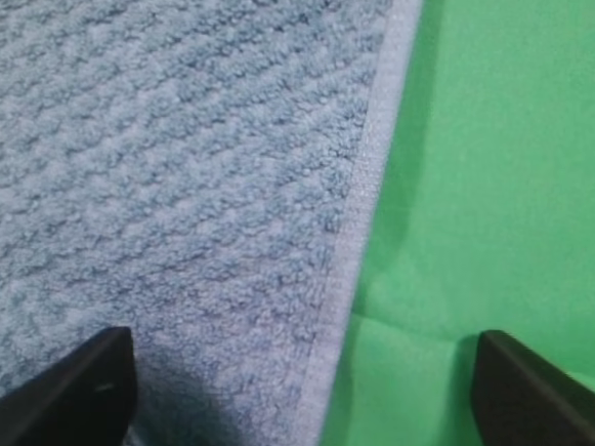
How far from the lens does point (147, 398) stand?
5.47 inches

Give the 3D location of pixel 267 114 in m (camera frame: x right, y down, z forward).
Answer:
(-0.007, -0.024, 0.140)

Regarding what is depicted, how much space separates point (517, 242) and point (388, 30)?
0.054 m

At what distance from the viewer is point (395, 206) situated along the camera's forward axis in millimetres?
141

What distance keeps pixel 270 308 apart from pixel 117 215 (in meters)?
0.041

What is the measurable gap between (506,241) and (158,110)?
0.083m

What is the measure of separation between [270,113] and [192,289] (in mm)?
43

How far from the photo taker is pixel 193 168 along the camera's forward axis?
0.141 m

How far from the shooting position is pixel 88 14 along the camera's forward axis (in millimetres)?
146

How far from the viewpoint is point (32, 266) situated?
14.5cm

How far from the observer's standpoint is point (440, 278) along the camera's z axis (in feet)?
0.457

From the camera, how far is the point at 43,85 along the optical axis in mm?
147

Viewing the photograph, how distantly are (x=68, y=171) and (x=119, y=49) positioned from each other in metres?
0.030

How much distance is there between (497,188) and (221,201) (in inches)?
2.41

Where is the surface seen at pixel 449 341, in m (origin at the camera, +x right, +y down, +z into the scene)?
(0.033, 0.026, 0.137)

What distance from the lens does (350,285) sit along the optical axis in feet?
0.445

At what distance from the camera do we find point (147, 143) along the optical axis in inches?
5.62

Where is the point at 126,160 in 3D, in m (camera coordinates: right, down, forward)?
(-0.039, -0.014, 0.143)
